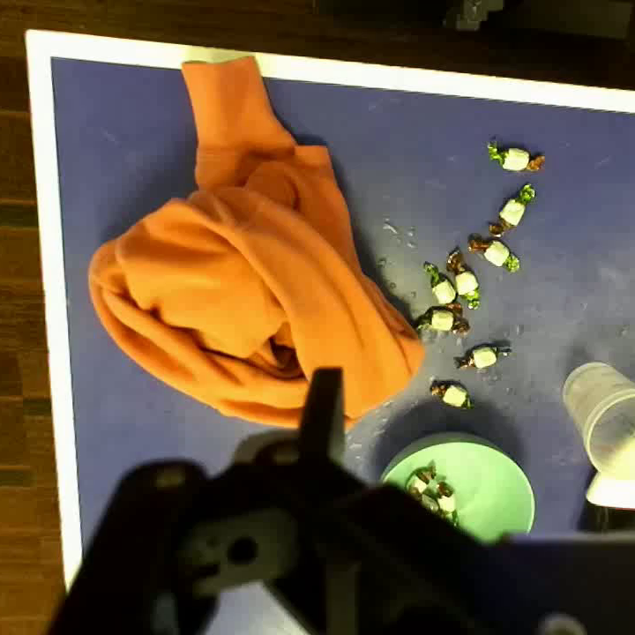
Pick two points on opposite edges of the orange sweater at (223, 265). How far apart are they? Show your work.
Physical size ≈ 23.8 cm
Edge pixels: (103, 324), (346, 206)
Size in the image = sqrt((346 - 103)^2 + (324 - 206)^2) = 270 px
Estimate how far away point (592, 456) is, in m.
0.625
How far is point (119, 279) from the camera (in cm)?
54.0
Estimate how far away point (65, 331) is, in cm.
65.5
